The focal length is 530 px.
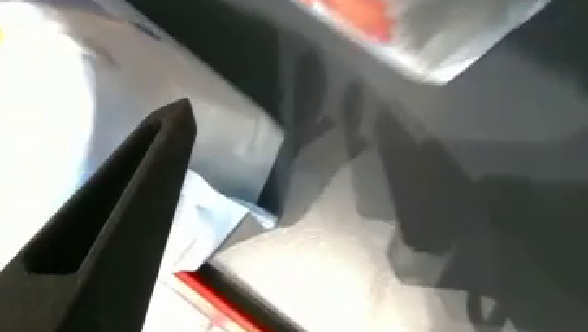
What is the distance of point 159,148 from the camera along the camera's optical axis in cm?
10.7

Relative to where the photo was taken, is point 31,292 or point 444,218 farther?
point 444,218

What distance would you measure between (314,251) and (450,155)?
0.210 feet

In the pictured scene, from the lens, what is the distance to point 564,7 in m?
0.184

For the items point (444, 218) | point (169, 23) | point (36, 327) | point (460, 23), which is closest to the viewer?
point (36, 327)

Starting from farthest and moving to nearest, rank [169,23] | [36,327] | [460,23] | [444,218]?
[169,23], [444,218], [460,23], [36,327]

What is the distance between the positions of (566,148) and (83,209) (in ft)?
0.509

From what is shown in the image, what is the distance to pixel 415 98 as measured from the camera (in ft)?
0.651

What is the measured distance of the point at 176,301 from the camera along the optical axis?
0.776 ft

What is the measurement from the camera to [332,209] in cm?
20.8

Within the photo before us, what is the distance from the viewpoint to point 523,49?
187 millimetres

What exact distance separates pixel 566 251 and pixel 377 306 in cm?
7.0

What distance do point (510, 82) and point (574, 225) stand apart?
0.055 metres

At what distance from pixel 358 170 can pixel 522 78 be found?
6.9 centimetres

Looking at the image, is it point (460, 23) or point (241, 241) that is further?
point (241, 241)

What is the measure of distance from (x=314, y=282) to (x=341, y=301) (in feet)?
0.043

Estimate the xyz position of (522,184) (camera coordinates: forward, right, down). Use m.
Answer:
(0.183, 0.080, 0.007)

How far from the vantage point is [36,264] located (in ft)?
0.279

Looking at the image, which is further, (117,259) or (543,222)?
(543,222)

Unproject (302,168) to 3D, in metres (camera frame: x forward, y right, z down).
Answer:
(0.212, 0.004, 0.001)

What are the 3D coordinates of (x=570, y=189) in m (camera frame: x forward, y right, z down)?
(0.178, 0.095, 0.008)

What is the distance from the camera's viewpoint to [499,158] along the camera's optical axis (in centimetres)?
18.6

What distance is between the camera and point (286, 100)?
21.7 centimetres
